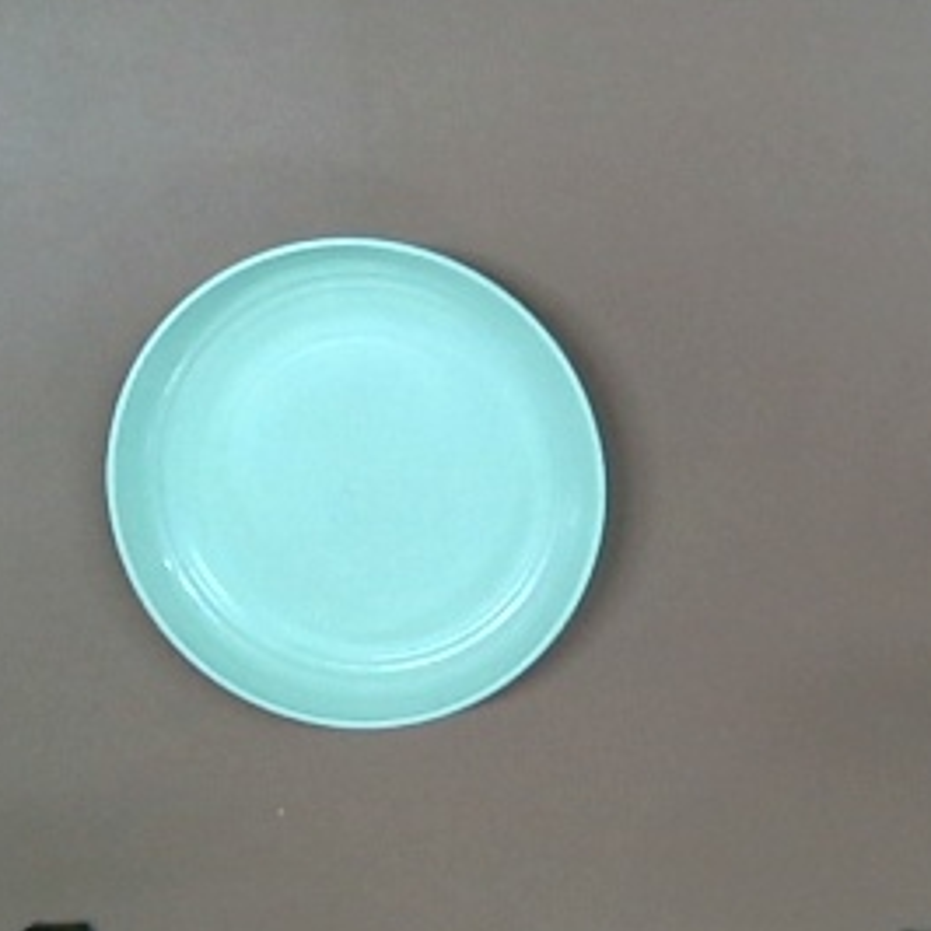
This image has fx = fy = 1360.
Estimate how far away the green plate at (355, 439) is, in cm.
54.3
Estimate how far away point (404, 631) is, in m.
0.569
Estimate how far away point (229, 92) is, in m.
0.536
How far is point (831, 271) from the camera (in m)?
0.547
